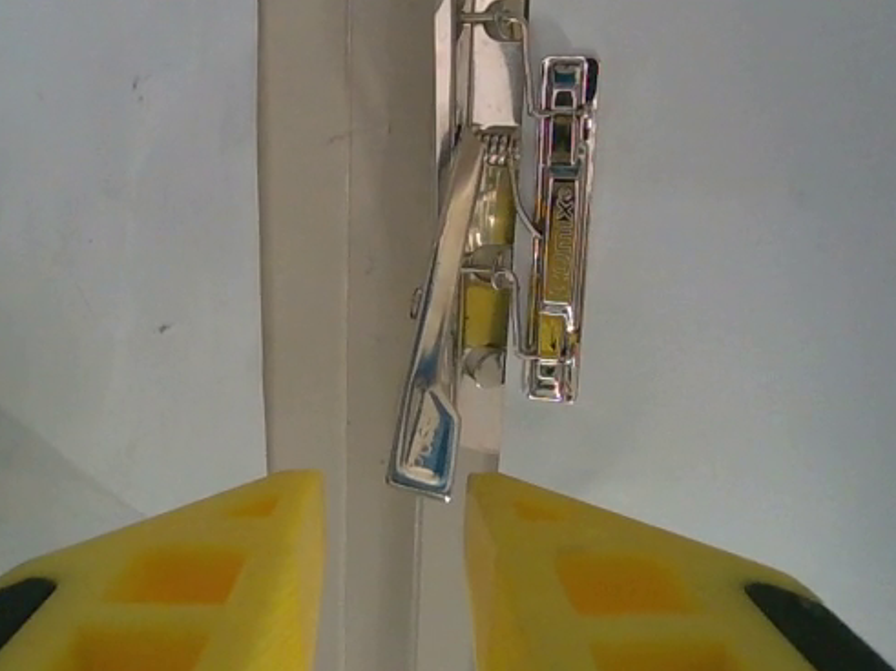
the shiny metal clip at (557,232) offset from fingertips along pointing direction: 6cm.
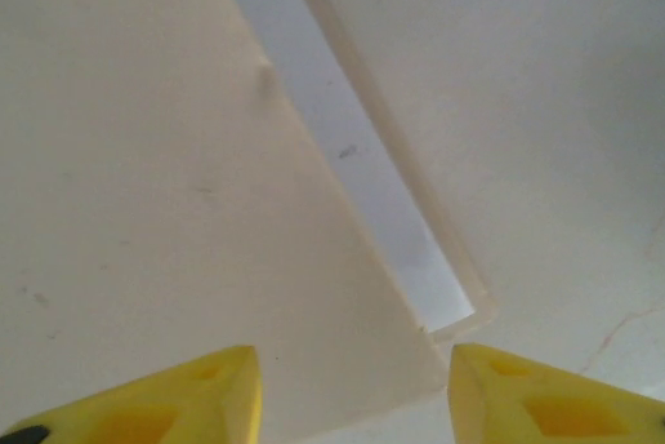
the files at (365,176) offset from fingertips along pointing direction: 10cm.
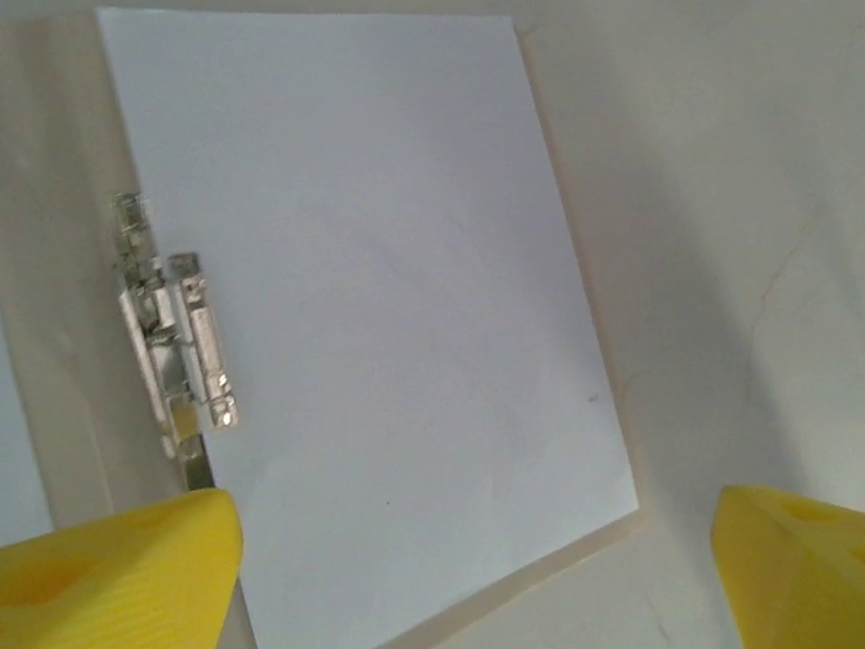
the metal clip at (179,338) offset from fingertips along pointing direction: 13cm.
